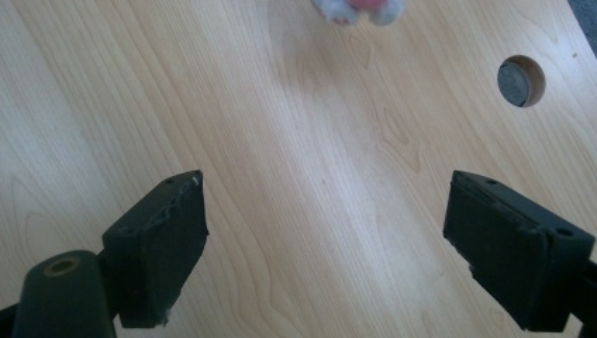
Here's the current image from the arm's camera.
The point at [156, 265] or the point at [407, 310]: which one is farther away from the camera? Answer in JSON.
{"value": "point at [407, 310]"}
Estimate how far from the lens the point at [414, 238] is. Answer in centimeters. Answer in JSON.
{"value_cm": 25.9}
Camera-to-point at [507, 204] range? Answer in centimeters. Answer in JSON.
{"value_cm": 7.4}
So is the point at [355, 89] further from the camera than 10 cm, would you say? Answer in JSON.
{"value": true}
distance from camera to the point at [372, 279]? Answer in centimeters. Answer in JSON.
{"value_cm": 25.2}
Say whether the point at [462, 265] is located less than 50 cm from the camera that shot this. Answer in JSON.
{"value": true}
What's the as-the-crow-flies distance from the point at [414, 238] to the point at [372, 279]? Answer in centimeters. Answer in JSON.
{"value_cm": 5.0}
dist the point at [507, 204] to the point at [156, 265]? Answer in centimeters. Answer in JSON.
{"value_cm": 8.3}
